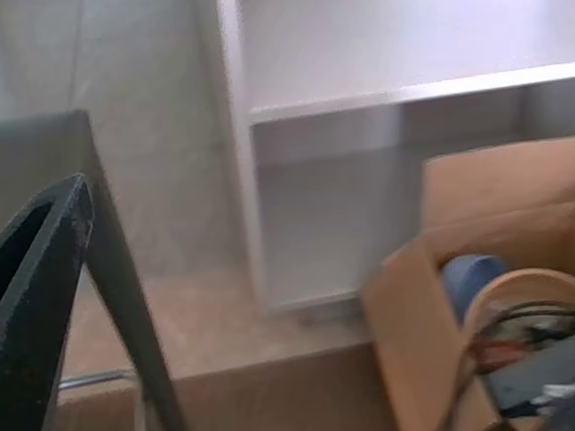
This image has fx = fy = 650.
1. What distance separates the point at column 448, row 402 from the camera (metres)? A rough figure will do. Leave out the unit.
0.71
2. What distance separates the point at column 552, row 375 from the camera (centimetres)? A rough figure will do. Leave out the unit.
72
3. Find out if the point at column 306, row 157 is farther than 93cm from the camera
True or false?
True.
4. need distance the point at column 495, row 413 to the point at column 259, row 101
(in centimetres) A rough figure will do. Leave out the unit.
42
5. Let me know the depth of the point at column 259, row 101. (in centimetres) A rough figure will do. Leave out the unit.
72
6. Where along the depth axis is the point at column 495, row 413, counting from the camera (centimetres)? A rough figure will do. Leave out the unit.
69
